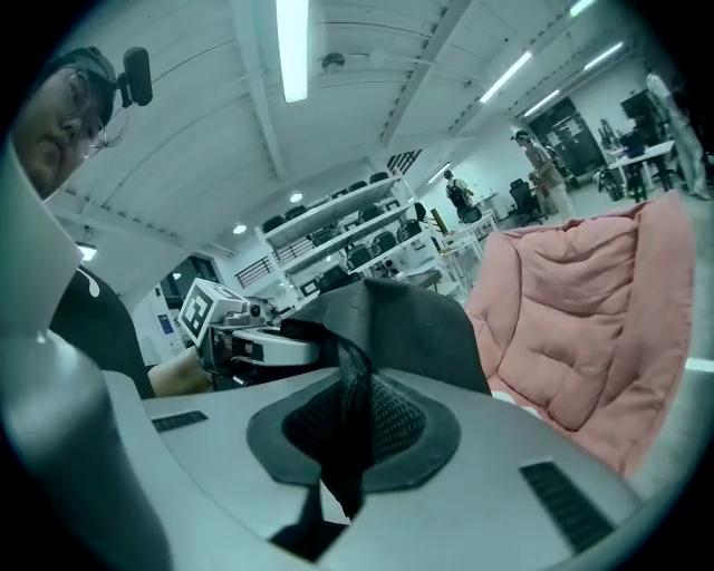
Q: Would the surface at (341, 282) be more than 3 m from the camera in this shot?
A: no
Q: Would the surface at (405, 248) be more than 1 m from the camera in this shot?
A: yes
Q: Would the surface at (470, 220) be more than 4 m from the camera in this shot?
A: no
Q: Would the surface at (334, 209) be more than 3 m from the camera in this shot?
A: no
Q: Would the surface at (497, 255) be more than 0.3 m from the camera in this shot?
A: yes
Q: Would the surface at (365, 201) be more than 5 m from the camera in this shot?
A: no
